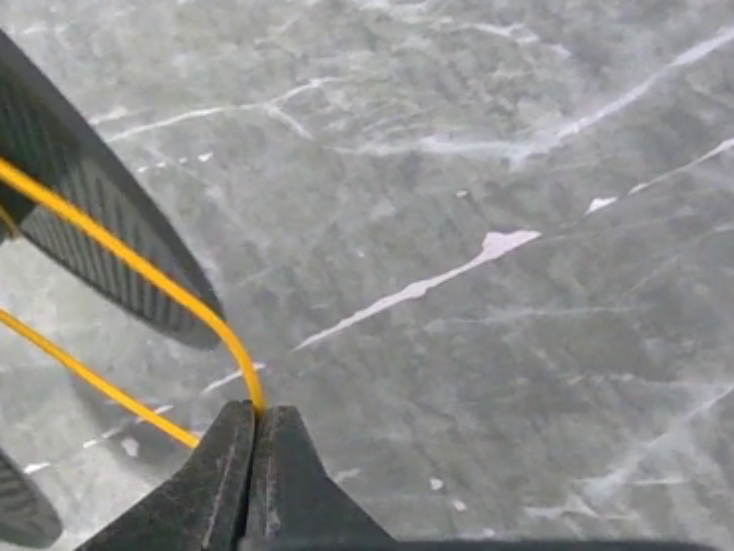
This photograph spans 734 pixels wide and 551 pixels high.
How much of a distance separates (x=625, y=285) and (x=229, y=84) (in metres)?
0.193

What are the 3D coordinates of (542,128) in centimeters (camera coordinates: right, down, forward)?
(6.6, -5.6, 34.0)

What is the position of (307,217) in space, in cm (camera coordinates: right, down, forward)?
(-2.5, -2.3, 35.2)

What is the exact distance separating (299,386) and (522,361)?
8.3cm

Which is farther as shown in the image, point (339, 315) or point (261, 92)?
point (261, 92)

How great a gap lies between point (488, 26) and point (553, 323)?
0.431 feet

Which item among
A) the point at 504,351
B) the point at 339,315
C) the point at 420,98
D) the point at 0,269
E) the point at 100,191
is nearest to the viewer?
the point at 100,191

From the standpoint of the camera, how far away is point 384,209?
34.5 centimetres

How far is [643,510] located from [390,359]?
0.327 feet

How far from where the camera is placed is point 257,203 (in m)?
0.361

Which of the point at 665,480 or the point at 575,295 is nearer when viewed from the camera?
the point at 665,480

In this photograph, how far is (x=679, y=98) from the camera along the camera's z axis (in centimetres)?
33.0

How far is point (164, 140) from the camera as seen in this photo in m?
0.386

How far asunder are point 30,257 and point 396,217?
0.553 feet

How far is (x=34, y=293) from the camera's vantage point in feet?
1.225

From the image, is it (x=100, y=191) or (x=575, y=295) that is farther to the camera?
(x=575, y=295)

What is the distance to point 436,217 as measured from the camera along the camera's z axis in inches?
13.28

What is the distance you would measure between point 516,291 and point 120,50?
0.228 metres

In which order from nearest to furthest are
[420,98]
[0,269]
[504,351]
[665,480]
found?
[665,480], [504,351], [420,98], [0,269]

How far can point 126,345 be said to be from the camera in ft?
1.152

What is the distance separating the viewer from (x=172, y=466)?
32.5 cm

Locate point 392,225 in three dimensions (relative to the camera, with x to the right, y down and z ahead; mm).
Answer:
(9, -19, 341)

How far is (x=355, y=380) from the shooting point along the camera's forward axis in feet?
1.052
